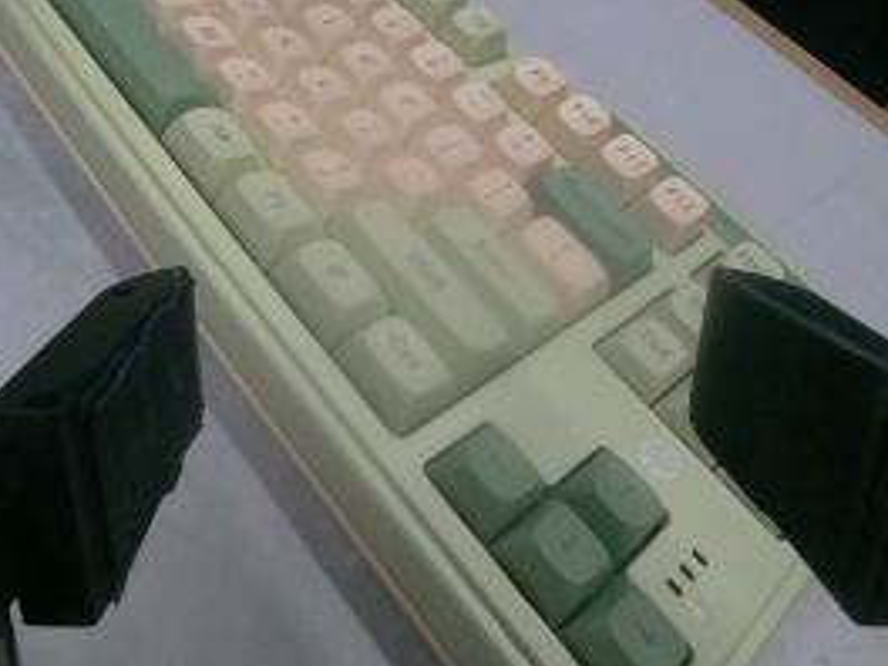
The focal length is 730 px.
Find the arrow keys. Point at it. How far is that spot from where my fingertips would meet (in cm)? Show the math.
Where the fingertips would meet: pixel (446, 335), depth ≈ 11.2 cm
Arrow keys: pixel (570, 536), depth ≈ 13.6 cm
Forward = object depth - fingertip depth = 13.6 - 11.2 = 2.4 cm
Right of the fingertips ≈ 2.5 cm
Down from the fingertips ≈ 3.9 cm
Straight-line distance = sqrt(forward^2 + right^2 + down^2) = sqrt(2.4^2 + 2.5^2 + 3.9^2) = 5.2 cm
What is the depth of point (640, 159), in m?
0.210
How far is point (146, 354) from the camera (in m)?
0.081
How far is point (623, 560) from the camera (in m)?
0.141
